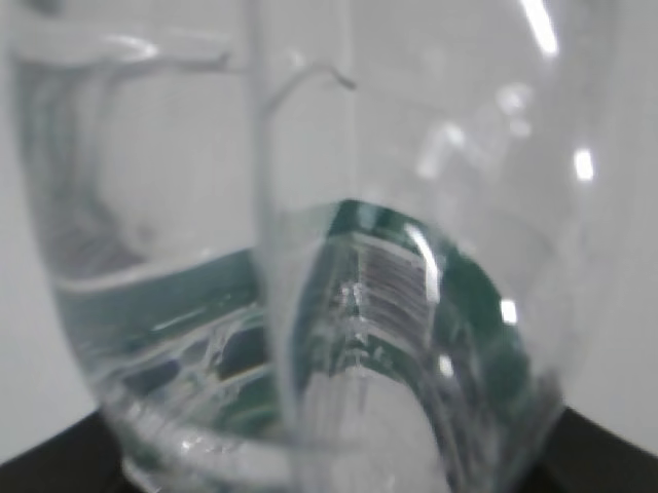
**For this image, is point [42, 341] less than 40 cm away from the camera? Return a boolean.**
True

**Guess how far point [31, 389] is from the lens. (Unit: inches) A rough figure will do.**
I'd say 11 in.

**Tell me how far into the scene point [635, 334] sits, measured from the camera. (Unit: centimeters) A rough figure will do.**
About 28 cm.

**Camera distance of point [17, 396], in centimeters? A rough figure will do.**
27 cm, roughly.

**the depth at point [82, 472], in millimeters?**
About 63 mm from the camera.

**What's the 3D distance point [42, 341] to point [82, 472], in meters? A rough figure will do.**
It comes to 0.27 m.

